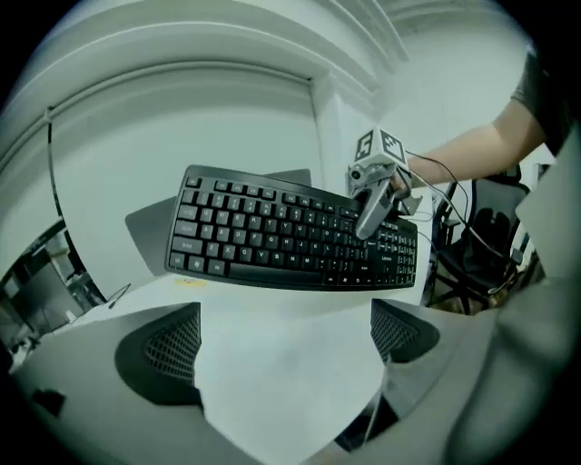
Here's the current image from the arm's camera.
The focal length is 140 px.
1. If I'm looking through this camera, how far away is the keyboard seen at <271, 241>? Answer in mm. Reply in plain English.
Seen from the camera, the keyboard seen at <271, 241> lies at a depth of 154 mm.
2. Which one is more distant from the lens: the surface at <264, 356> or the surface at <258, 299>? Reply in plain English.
Between the surface at <264, 356> and the surface at <258, 299>, the one lying at greater depth is the surface at <258, 299>.
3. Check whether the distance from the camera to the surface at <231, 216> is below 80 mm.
no
